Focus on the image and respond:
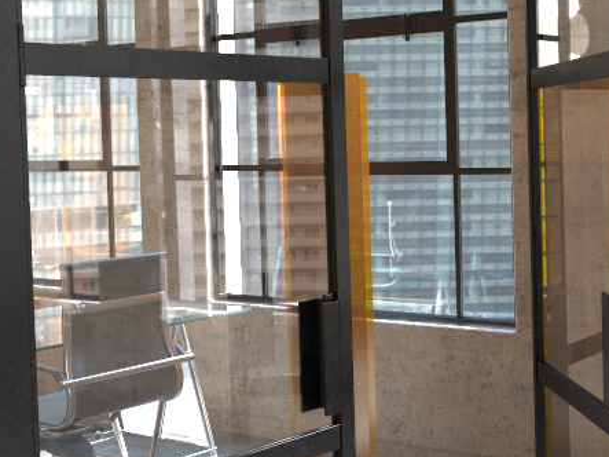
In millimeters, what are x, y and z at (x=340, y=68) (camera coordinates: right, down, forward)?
(74, -332, 2522)

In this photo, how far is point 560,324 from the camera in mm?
2932

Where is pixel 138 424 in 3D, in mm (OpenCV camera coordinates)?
(-283, 337, 2167)

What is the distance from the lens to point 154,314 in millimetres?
2187

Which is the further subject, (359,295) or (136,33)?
(359,295)

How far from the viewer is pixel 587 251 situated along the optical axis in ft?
8.76

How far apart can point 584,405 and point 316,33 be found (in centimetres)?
103

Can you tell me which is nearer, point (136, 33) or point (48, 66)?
point (48, 66)

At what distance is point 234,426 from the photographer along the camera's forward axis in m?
2.34

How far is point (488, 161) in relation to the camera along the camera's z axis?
16.1 ft

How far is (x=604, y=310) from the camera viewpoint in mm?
2454

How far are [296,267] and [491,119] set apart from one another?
261 cm

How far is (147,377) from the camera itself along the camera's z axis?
218 cm

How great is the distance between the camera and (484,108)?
4.91 meters

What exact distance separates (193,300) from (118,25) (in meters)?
0.51

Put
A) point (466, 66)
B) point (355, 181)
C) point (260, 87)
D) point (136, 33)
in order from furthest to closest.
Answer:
point (466, 66), point (355, 181), point (260, 87), point (136, 33)

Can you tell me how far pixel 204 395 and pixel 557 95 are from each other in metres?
1.16

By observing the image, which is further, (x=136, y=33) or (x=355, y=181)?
(x=355, y=181)

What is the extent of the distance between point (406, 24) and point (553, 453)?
2.51 meters

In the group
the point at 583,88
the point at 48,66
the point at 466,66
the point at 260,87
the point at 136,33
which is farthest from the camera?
the point at 466,66

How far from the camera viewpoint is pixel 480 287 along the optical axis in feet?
16.4

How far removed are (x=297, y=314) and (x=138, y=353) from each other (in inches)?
16.1

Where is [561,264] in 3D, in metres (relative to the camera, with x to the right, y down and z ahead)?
(0.62, 0.09, 2.90)
